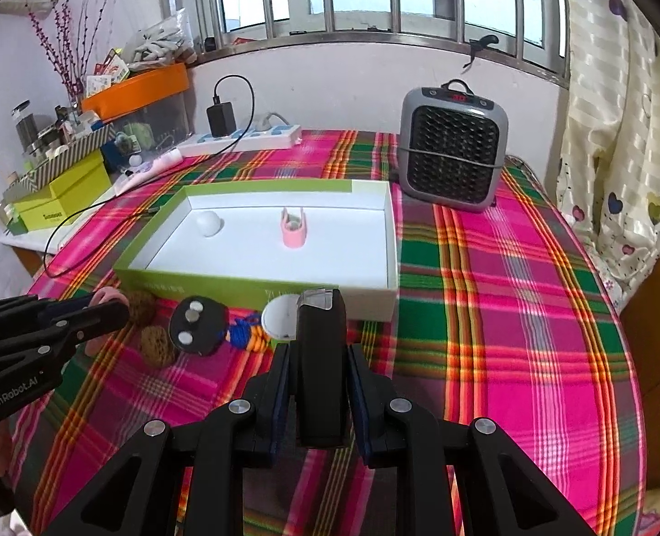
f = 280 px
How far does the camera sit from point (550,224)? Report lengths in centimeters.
28.6 centimeters or so.
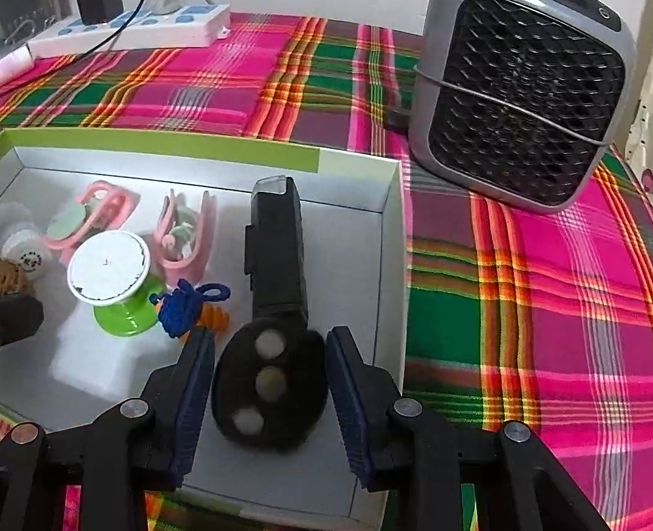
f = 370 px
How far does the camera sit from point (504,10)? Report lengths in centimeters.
12.2 centimeters or so.
